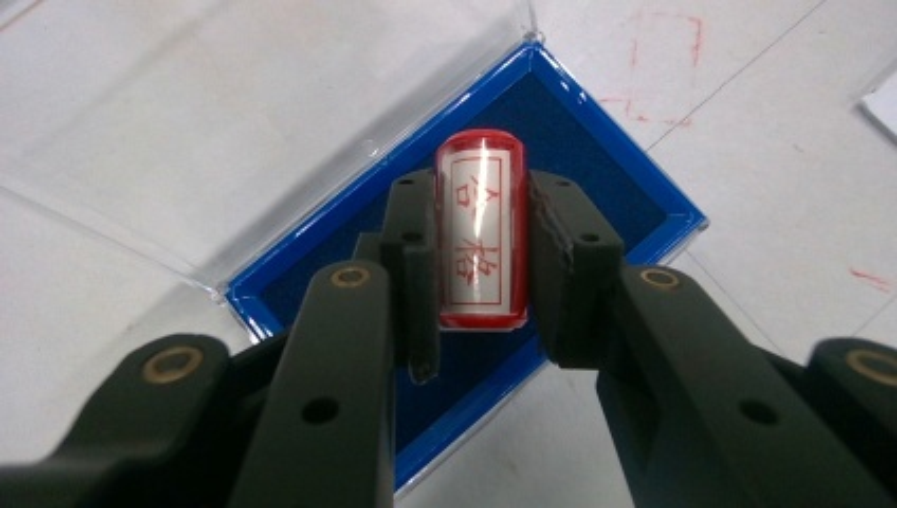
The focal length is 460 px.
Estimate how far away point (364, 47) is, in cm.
17.1
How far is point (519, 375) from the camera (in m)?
0.140
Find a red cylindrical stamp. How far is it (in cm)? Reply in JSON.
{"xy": [481, 164], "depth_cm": 10.6}
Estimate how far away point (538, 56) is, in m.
0.151
